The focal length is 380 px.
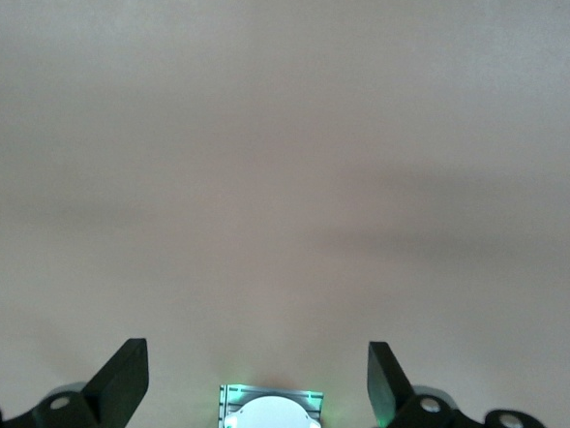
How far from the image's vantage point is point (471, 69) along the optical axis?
50.1cm

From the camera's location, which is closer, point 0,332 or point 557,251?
point 557,251

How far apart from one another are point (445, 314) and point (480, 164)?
0.864 ft

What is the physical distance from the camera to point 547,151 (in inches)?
21.24

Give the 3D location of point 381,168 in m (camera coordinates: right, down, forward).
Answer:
(0.143, -0.066, 0.552)

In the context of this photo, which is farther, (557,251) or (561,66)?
(557,251)

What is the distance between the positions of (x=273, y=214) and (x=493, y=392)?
21.52 inches

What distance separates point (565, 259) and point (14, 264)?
90.4cm

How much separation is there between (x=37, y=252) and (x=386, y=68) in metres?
0.608

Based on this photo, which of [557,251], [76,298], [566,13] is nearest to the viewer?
[566,13]

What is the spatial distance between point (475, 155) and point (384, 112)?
0.151 meters

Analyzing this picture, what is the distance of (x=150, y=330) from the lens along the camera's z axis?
659mm

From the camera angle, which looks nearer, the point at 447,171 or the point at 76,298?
the point at 447,171

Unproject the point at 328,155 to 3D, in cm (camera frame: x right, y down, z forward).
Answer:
(6.3, -8.5, 54.5)

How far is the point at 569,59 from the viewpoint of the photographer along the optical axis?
49.5 cm

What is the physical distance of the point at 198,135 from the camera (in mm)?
536

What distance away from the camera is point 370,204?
571 millimetres

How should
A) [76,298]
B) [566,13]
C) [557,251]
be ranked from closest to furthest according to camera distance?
[566,13]
[557,251]
[76,298]

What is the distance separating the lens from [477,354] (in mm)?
672

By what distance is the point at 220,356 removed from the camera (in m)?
0.678

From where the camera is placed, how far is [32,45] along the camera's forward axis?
1.625ft

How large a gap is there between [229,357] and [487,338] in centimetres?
46.1

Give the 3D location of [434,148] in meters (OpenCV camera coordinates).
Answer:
(0.216, -0.095, 0.540)
